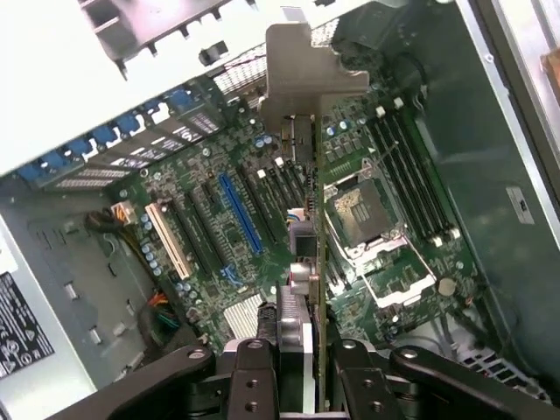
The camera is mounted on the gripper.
What's the difference between how far the square chip socket at column 359, row 213 is and how far the spot at column 515, row 242 is from the camera? (in inches)
Depth difference is 3 inches.
What's the difference between how far the spot at column 186, row 139 is and how far the gpu at column 304, row 249 is from the camera? (in inches)
Depth difference is 8 inches.
What's the difference between how far the spot at column 78, row 84 is and how far the spot at column 77, row 158 is from the camera? (in inches)
Depth difference is 5 inches.
Roughly how far is the gpu at column 304, row 249 from the square chip socket at column 359, row 213 in the actual scene? (in inches)
That's roughly 10 inches.
Which is farther away in this picture, the spot at column 486, row 315 or the spot at column 106, row 228?
The spot at column 486, row 315 sits farther back.
Need depth of the spot at column 258, row 259 from the camera. (in inches)
Estimated at 15 inches.
distance the spot at column 486, row 315 and the spot at column 186, row 139
(in inches)
They're about 15 inches apart.
